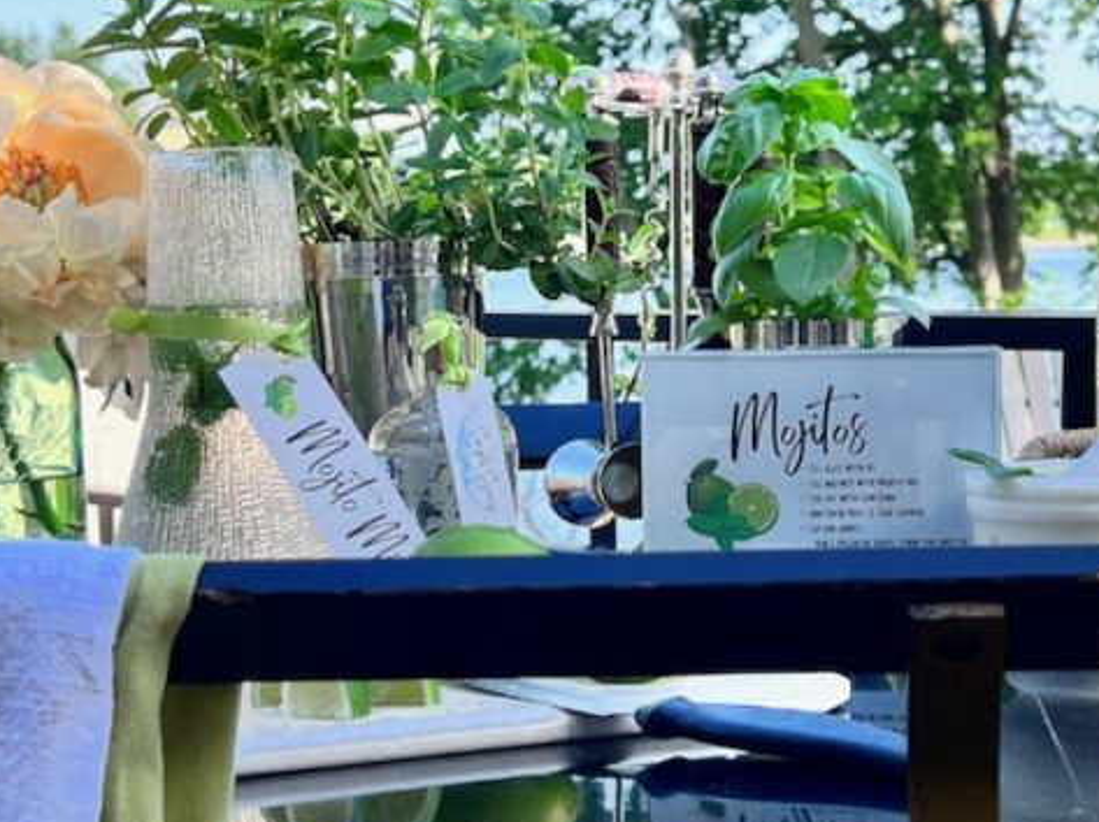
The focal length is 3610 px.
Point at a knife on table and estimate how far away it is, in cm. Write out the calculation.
Pixel: (719, 720)
Edge pixels: (465, 683), (907, 753)
Apparent size = sqrt((907 - 465)**2 + (753 - 683)**2) = 448 px
True size ~ 15.5 cm
Depth = focal length * true size / apparent size = 3610 * 15.5 / 448 = 124.9 cm
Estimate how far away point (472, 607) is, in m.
0.861
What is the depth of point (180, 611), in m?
0.879
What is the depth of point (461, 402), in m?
1.506
